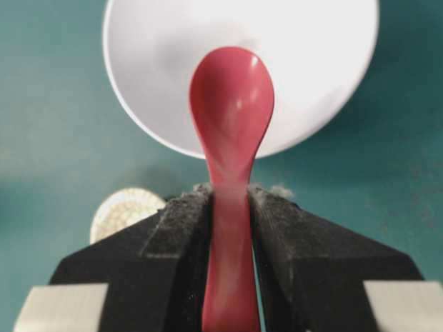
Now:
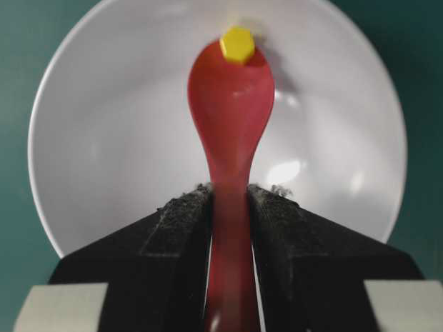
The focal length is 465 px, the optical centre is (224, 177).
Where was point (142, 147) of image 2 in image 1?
[188, 58]
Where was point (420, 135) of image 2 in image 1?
[411, 23]
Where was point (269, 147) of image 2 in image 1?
[287, 46]
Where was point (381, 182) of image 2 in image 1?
[370, 24]
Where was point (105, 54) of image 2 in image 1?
out of view
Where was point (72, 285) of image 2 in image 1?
on the gripper
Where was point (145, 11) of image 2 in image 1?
out of view
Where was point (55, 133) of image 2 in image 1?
[123, 32]
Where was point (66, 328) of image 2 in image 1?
on the gripper
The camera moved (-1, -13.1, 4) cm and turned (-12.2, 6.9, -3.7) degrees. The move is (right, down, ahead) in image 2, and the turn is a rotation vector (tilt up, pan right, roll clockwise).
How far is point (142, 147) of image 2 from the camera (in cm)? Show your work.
In image 1: (188, 58)
Lens distortion: small
Without the rotation = (188, 58) rotated by (12.2, -6.9, 3.7) degrees = (137, -63)
Disparity in y = -63 - 147 = -210 px
Pixels from centre = -63 - 177 = -240 px
Depth = (focal length × move down - pixels from centre × move ahead) / disparity = (465 × (-13.1) - (-240) × 4) / (-210) = (-6091.5 - (-960)) / (-210) = -5131.5 / (-210) = 24.4 cm
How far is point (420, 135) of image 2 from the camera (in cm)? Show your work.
In image 1: (411, 23)
Lens distortion: small
Without the rotation = (411, 23) rotated by (12.2, -6.9, 3.7) degrees = (376, -75)
Disparity in y = -75 - 135 = -210 px
Pixels from centre = -75 - 177 = -252 px
Depth = (focal length × move down - pixels from centre × move ahead) / disparity = (465 × (-13.1) - (-252) × 4) / (-210) = (-6091.5 - (-1008)) / (-210) = -5083.5 / (-210) = 24.2 cm
